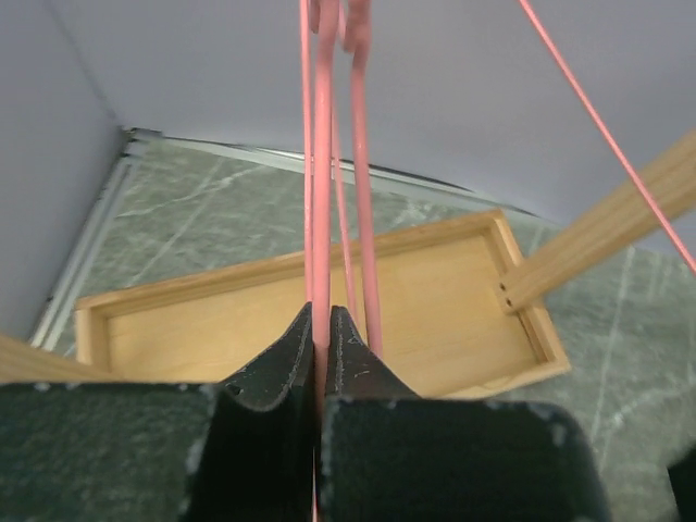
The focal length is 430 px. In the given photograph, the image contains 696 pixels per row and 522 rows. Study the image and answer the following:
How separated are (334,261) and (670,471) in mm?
512

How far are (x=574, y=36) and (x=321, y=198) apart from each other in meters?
0.447

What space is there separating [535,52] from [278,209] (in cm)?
38.1

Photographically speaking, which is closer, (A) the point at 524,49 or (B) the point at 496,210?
(A) the point at 524,49

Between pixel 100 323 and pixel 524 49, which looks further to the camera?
pixel 100 323

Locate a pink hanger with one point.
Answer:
[322,196]

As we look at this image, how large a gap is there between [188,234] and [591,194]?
58.1 cm

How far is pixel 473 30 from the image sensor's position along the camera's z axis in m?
0.446

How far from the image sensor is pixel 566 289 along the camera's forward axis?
2.063ft

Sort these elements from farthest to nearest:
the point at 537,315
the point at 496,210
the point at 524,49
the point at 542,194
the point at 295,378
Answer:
the point at 542,194, the point at 496,210, the point at 537,315, the point at 524,49, the point at 295,378

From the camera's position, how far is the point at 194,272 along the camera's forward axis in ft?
1.903

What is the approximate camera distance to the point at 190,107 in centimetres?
61.1

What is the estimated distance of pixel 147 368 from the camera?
1.710 ft

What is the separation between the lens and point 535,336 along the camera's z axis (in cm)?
56.6

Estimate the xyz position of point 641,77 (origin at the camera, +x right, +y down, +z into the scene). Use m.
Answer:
(0.313, -0.198, 0.447)

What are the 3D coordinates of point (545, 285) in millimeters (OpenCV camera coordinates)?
(233, 25, 497)

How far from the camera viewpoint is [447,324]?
584 millimetres

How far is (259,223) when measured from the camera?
2.028 feet
